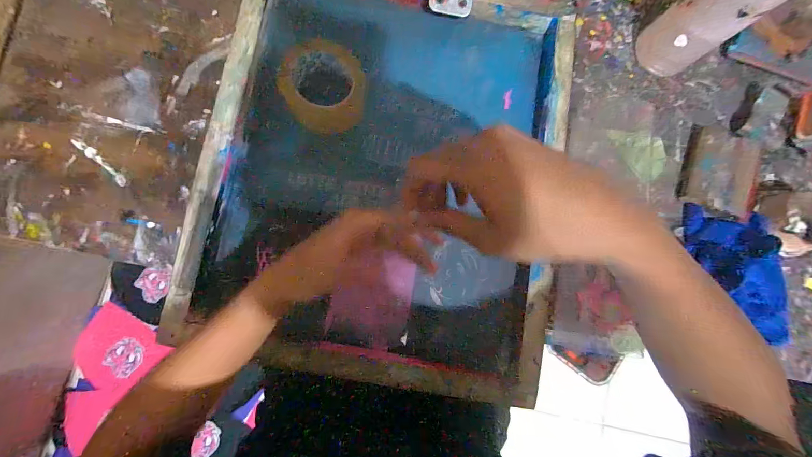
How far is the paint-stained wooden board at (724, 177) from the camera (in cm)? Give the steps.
Endpoints: (728, 130), (707, 207)
Real size ≈ 11.4 cm
Apparent size = √((728 − 707)² + (207 − 130)²) = 80 px
Focal length ≈ 340 px
Depth = focal length × real size / apparent size = 340 × 11.4 / 80 = 48.5 cm
